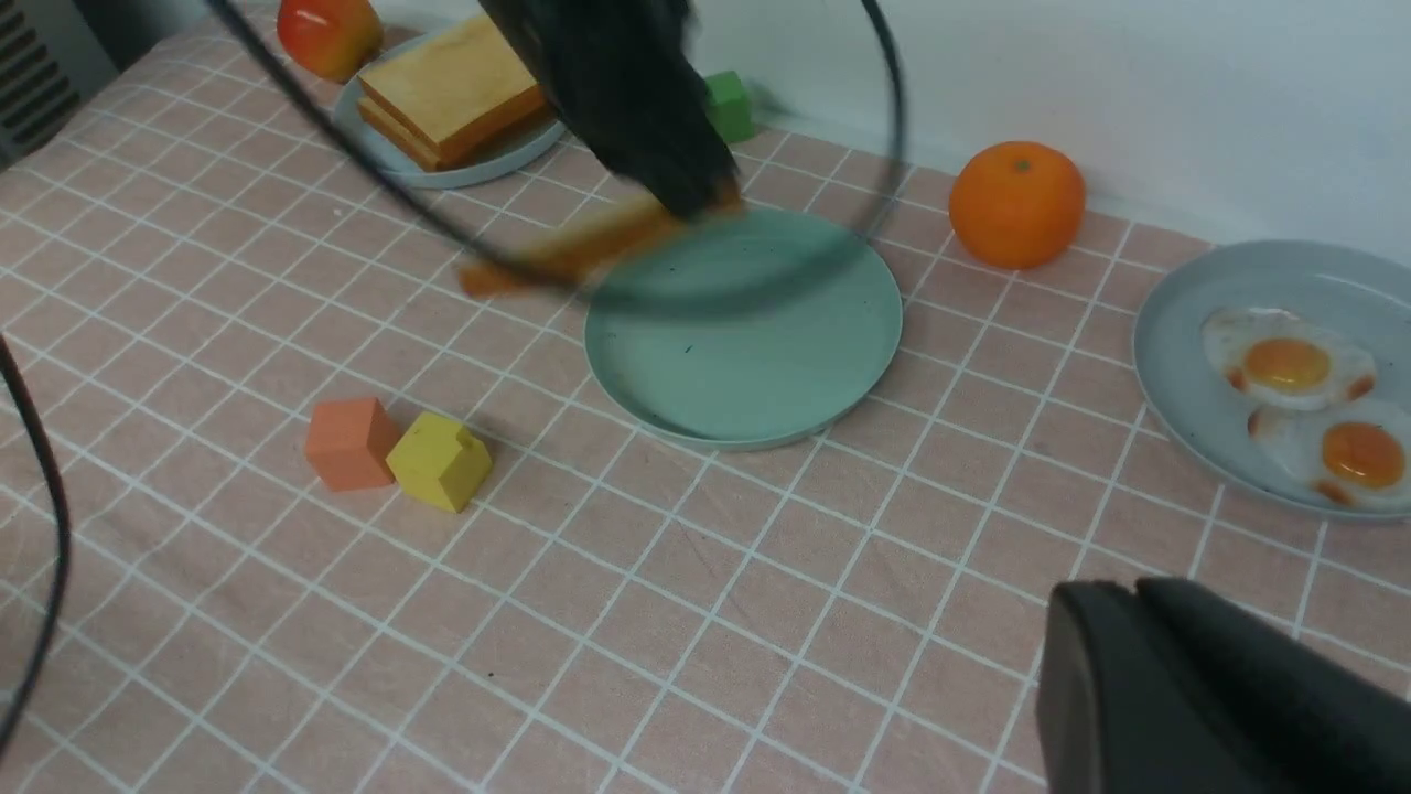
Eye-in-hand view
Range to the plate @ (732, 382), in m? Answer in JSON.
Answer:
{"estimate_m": 0.602}
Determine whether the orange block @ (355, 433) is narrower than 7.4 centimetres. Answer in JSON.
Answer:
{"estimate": true}
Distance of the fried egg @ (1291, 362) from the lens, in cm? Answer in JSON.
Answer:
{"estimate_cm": 56.5}
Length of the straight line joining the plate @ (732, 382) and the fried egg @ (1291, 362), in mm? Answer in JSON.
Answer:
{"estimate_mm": 316}
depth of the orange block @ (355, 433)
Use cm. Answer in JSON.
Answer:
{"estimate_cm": 54.5}
